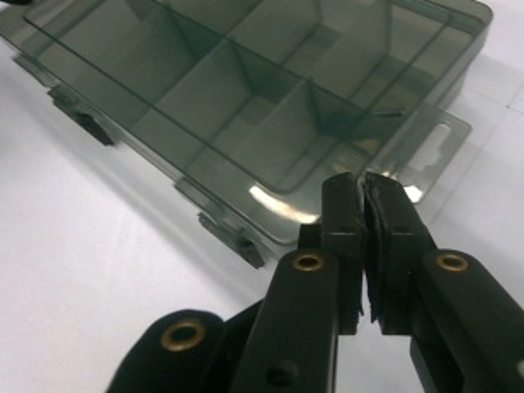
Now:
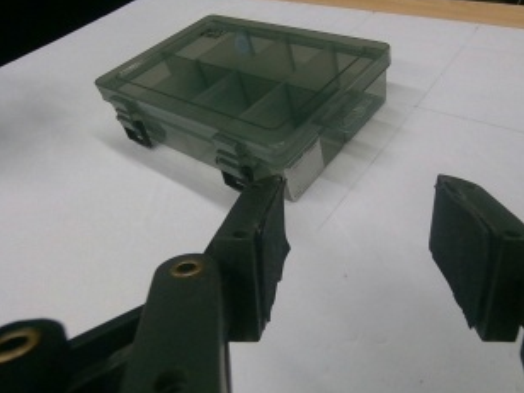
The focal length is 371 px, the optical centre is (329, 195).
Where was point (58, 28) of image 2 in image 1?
out of view
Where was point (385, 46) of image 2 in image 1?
[487, 15]
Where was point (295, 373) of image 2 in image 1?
out of view
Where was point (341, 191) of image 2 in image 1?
hidden
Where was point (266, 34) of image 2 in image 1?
out of view
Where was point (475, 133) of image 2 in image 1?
out of view
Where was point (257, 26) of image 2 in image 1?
out of view
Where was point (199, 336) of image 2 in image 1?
on the gripper
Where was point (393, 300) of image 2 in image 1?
out of view
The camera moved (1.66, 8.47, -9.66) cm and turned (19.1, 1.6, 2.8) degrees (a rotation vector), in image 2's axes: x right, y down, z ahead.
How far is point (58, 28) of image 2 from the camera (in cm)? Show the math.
Match in image 1: out of view, so can't triangulate
Depth ≈ 59.2 cm
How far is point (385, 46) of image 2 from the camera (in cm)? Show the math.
Match in image 1: (487, 15)
Lens distortion: small
With the camera's turn undone = (487, 15) rotated by (-19.1, -1.6, -2.8) degrees = (455, 146)
Disparity in y = 146 - 46 = 100 px
Pixels from centre = 146 - 195 = -49 px
Depth = (focal length · move down - pixels from centre · move ahead) / disparity = (371 · 8.47 - (-49) · (-9.66)) / 100 = (3142.37 - 473.34) / 100 = 2669.03 / 100 = 26.7 cm
